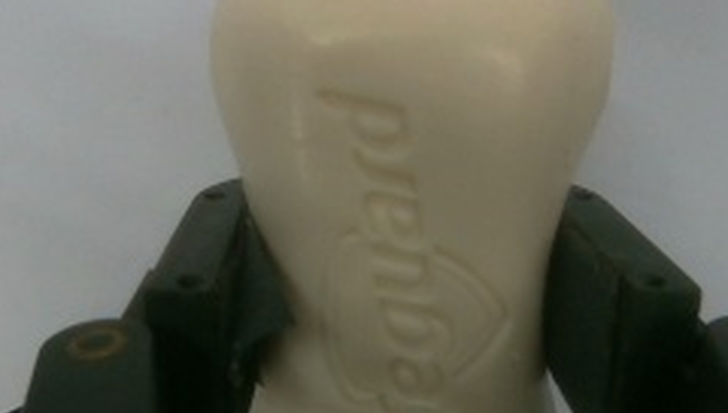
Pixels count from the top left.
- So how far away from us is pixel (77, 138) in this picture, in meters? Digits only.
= 0.14
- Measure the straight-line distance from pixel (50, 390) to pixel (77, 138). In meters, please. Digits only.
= 0.09
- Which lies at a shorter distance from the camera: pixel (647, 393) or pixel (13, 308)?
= pixel (647, 393)
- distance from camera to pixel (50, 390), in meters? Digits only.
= 0.06
